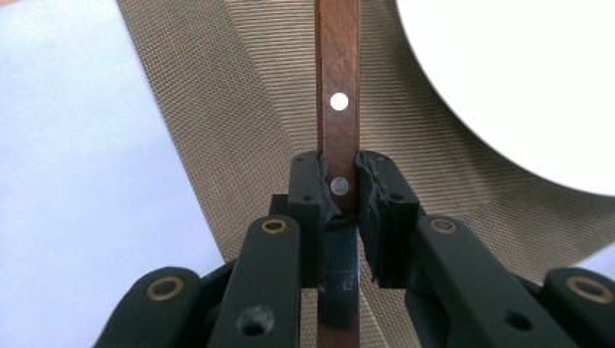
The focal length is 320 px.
i need the depth for pixel (128, 51)
Use centimetres. Roughly is fine. Write numbers in words. -> seventeen centimetres
please estimate depth for pixel (182, 79)
Use centimetres. Roughly is fine. Write numbers in words. -> seventeen centimetres
What's the range from the camera to pixel (566, 60), in centimetres? Roughly is fine. Write numbers in words. -> nineteen centimetres
